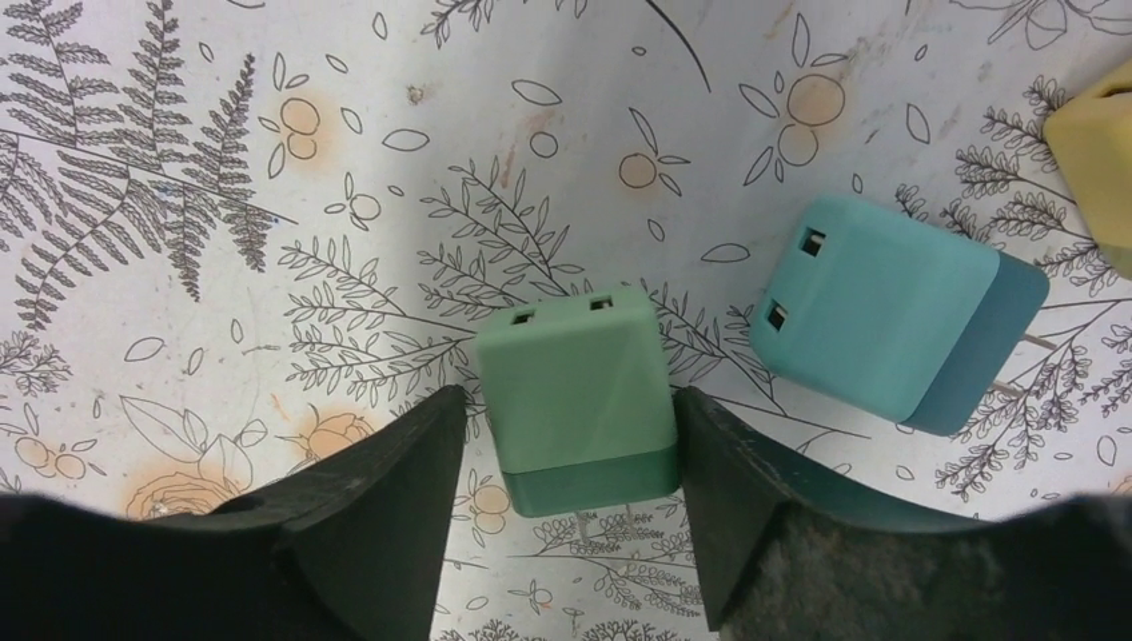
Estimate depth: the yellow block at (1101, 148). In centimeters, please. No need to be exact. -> It's about 11 cm away.
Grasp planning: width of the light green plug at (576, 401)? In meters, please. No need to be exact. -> It measures about 0.04 m.
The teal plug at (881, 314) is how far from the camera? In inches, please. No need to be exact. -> Roughly 5 in from the viewpoint.
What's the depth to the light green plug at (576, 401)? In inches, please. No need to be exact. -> Looks like 5 in.
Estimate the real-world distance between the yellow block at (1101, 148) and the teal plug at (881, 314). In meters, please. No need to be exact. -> Around 0.05 m, point to point.
